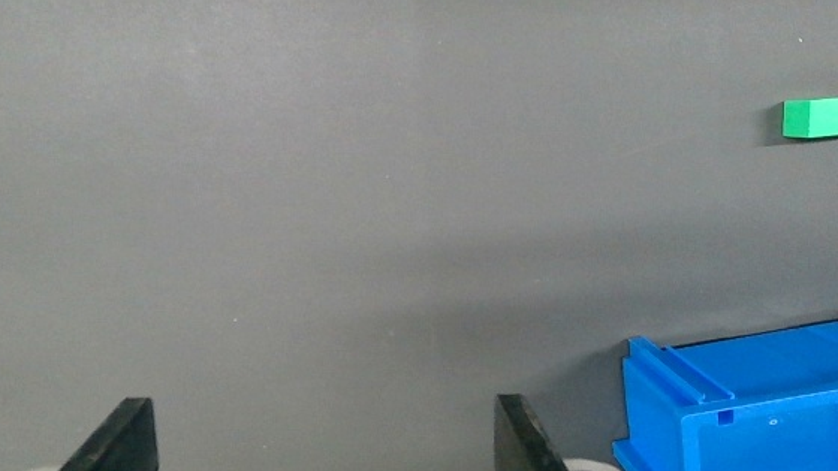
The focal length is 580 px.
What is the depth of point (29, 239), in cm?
57.0
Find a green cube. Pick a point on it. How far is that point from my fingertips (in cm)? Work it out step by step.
Where the fingertips would meet: pixel (327, 434), depth ≈ 16.4 cm
Green cube: pixel (810, 118), depth ≈ 54.6 cm
Ahead = object depth - fingertip depth = 54.6 - 16.4 = 38.2 cm
Right of the fingertips ≈ 43.4 cm
Down from the fingertips ≈ -15.4 cm
Distance = sqrt(ahead^2 + right^2 + down^2) = sqrt(38.2^2 + 43.4^2 + (-15.4)^2) = 59.8 cm
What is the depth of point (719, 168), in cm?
57.4
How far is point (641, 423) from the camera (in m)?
0.569
